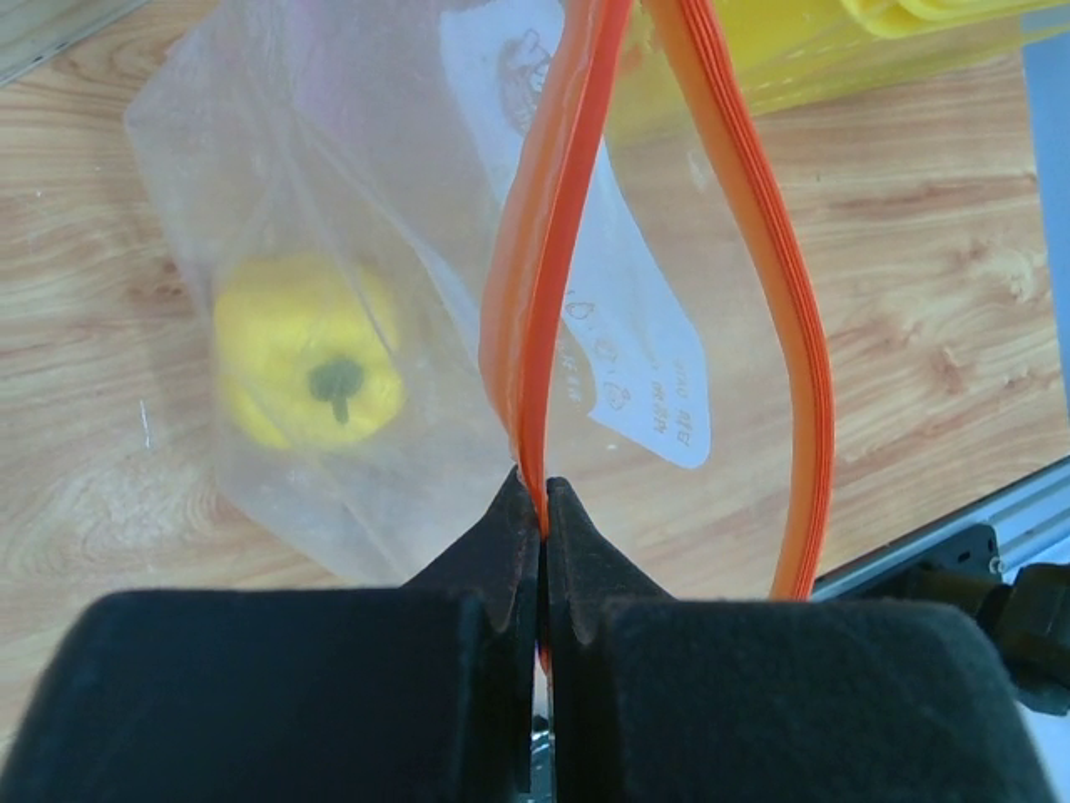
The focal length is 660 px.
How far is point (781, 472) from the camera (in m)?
0.45
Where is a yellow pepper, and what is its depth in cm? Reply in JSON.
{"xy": [310, 377], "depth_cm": 32.0}
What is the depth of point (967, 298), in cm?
53.7
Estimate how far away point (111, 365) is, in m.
0.29
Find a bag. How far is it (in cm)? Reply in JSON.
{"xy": [392, 193], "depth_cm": 33.9}
